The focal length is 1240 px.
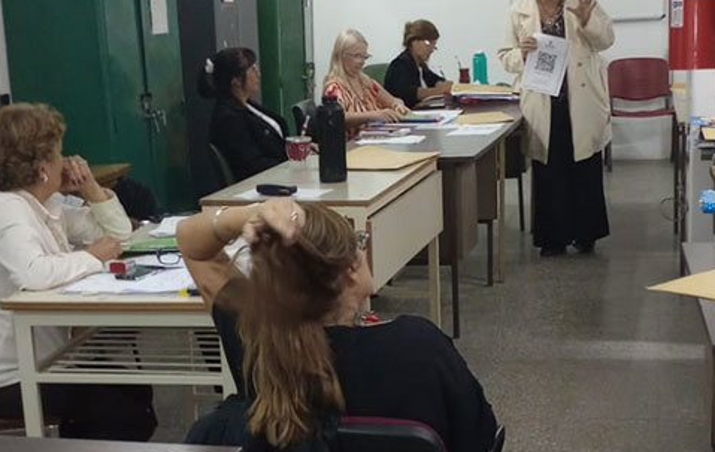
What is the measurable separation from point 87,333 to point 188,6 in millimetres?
3631

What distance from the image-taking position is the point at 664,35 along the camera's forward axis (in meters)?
9.50

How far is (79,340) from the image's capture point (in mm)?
3288

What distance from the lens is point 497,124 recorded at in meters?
6.03

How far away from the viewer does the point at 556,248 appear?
6.56m

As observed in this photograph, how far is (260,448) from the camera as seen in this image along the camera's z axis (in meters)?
2.14

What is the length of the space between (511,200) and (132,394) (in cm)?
542

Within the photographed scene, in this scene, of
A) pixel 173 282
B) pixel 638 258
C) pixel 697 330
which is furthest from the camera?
pixel 638 258

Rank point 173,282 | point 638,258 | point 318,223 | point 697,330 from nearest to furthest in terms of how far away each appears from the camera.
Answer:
point 318,223 → point 173,282 → point 697,330 → point 638,258

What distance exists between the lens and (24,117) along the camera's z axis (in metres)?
3.32

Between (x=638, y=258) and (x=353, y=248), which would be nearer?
(x=353, y=248)

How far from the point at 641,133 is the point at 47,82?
566 centimetres

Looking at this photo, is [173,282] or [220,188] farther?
[220,188]

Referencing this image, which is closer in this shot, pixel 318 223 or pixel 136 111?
pixel 318 223

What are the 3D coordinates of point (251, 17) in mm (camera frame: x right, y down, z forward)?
(-620, -1220, 7250)

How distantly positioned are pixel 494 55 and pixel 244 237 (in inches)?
305

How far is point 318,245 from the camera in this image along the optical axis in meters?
2.19

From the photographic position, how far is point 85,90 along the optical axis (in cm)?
534

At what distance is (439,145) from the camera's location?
211 inches

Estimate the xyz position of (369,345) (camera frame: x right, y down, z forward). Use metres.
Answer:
(0.02, 0.22, 2.24)

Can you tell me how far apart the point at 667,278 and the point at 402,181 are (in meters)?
2.17

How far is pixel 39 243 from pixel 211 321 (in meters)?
0.56

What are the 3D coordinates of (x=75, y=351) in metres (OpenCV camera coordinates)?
(-0.75, 0.33, 3.25)
